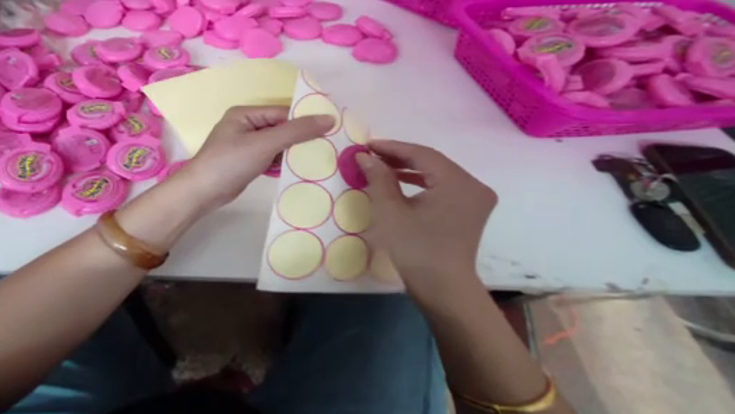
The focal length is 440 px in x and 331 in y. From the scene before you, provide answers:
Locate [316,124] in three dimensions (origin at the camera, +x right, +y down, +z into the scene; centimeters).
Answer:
(-3.2, -7.3, 29.7)

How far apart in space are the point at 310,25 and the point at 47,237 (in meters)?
0.479

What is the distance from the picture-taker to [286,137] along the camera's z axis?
29.0 cm

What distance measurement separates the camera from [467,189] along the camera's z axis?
0.985 ft

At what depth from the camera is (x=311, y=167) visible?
1.037 ft

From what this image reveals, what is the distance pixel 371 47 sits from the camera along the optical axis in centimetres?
55.8

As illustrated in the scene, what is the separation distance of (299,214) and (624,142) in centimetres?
43.1

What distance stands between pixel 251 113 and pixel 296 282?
0.511 ft

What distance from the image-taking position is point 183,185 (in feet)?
0.900

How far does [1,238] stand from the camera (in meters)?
0.308

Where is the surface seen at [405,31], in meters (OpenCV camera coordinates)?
(0.062, -0.325, 0.612)

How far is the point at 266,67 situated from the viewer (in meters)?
0.337

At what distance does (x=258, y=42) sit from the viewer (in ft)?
1.617

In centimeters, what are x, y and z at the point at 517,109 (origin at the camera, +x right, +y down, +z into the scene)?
(15.9, -14.5, 53.8)

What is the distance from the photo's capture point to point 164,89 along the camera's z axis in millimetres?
336

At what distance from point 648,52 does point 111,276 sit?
578 millimetres
